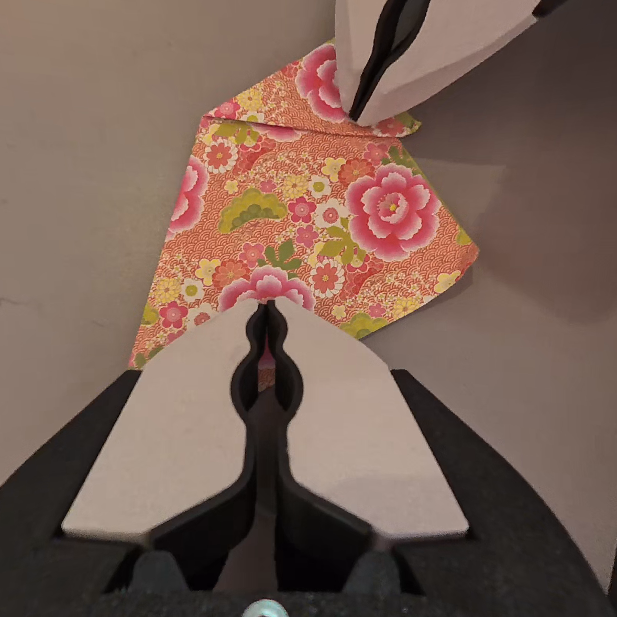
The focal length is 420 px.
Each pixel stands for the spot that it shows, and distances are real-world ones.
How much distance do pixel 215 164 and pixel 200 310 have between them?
0.176 feet

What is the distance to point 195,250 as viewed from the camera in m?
0.148

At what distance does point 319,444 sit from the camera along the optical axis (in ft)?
0.250

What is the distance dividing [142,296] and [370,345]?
82mm

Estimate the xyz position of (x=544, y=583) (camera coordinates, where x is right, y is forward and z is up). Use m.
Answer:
(0.031, 0.058, -0.037)

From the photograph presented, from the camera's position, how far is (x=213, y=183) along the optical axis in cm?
15.2

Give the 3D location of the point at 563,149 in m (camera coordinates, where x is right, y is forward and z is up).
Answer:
(0.089, 0.164, 0.056)

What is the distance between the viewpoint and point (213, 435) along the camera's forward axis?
76 millimetres

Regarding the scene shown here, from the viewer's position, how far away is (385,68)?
13.6cm

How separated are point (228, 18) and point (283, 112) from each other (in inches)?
1.75

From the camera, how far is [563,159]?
163 mm

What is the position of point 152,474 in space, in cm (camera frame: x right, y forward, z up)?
(-2.7, 6.8, -2.8)

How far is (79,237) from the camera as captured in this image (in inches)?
5.77

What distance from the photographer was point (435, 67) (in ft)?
0.432

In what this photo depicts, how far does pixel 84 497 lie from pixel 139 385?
0.090ft

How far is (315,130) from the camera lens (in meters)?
0.159
